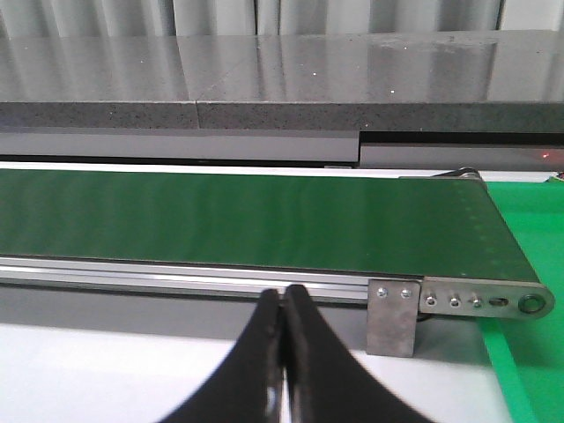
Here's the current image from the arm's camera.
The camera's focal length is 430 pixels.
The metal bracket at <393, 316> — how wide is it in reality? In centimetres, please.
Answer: 3.3 cm
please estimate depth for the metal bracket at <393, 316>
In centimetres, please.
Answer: 29.9 cm
